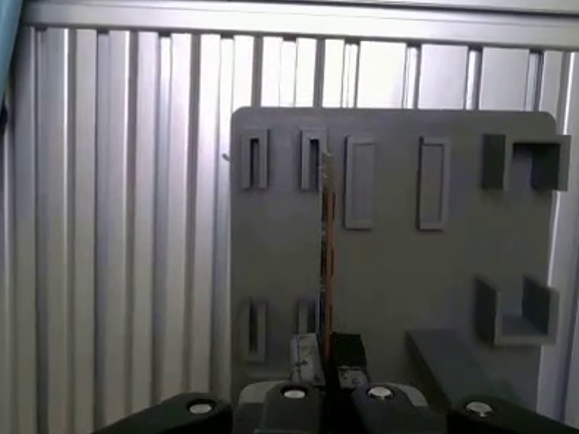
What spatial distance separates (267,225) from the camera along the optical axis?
0.375 metres

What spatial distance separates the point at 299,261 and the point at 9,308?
199 mm

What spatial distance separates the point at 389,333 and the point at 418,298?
0.030 m

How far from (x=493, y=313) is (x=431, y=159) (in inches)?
3.97

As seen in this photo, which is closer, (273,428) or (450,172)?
(273,428)

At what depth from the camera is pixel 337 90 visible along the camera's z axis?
36.9 centimetres

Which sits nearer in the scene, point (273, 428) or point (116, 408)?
point (273, 428)

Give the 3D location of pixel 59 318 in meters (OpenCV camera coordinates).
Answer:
(-0.155, 0.069, 0.389)

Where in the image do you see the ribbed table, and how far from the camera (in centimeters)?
(132, 208), 38.1 centimeters

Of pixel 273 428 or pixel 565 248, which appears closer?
pixel 273 428

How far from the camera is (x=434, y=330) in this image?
0.385 metres

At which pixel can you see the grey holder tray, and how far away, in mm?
(396, 280), 381 mm

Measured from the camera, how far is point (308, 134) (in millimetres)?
349

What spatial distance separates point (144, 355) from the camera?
39.3 cm

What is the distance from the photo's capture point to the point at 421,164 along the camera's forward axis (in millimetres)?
365

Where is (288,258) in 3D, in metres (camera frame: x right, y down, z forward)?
(-0.001, 0.027, 0.378)

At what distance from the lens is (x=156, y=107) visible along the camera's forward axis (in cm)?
37.1

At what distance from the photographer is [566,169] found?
1.106 ft
